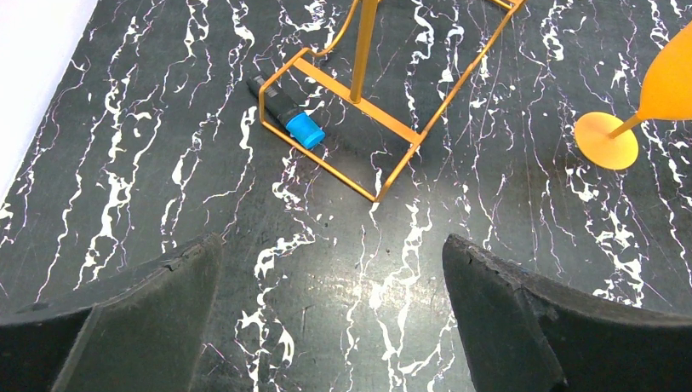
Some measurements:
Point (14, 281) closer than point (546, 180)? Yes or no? yes
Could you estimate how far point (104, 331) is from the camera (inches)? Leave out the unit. 2.9
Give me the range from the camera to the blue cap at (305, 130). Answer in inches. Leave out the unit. 14.6
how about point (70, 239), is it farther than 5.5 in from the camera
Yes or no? yes
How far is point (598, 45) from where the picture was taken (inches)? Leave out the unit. 19.0
